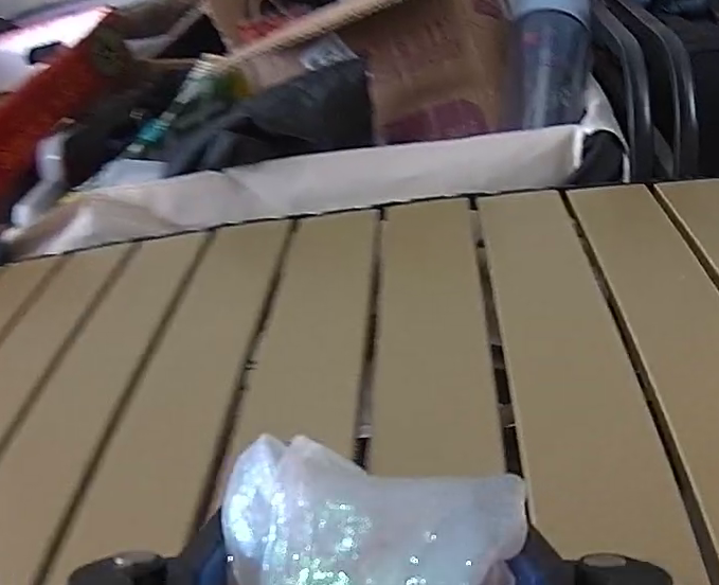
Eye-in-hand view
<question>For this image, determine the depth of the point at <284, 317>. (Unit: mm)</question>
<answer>418</answer>
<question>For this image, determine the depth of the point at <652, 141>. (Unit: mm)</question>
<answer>493</answer>
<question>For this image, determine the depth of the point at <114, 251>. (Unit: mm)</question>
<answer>554</answer>
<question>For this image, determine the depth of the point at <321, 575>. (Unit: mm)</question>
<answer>107</answer>
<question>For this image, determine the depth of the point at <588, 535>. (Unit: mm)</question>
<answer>247</answer>
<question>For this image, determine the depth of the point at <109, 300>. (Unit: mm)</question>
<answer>478</answer>
